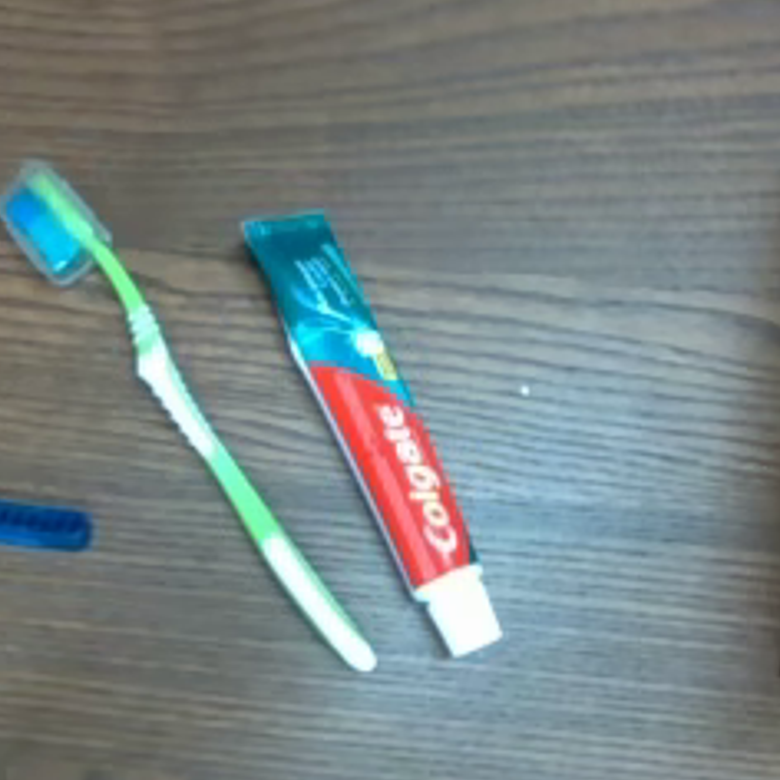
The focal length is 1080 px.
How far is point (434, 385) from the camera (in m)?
0.337
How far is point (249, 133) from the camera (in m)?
0.350
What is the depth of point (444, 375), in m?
0.338
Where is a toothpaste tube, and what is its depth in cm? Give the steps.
Pixel: (342, 358)
Edges: (277, 219), (484, 647)
Span in pixels = √((484 − 277)² + (647 − 219)²) = 475 px
True span ≈ 14.4 cm
Depth = focal length × true span / span in pixels = 1080 × 14.4 / 475 = 32.7 cm
